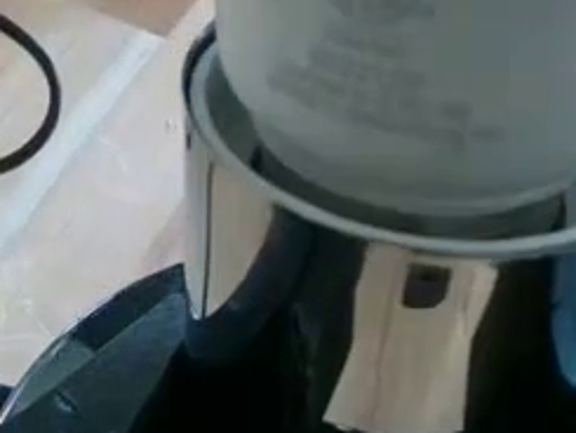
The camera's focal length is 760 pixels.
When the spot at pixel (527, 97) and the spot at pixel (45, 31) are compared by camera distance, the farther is the spot at pixel (45, 31).
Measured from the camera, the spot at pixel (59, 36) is 28 centimeters away.
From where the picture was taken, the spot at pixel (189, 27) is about 30 centimeters away.
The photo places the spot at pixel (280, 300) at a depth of 7 centimeters.
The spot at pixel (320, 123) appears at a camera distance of 6 centimeters.
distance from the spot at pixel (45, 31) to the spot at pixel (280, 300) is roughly 24 centimeters
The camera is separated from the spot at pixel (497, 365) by 7 centimeters.
